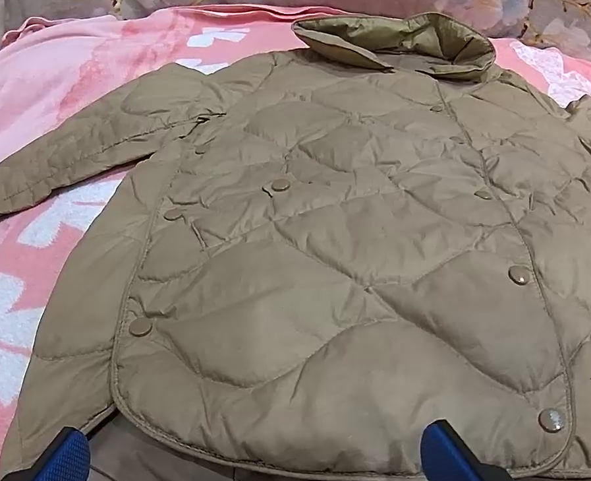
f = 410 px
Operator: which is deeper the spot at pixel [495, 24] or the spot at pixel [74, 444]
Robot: spot at pixel [495, 24]
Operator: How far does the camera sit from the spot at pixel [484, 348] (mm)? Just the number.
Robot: 165
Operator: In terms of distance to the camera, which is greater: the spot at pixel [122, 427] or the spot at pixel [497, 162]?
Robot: spot at pixel [497, 162]
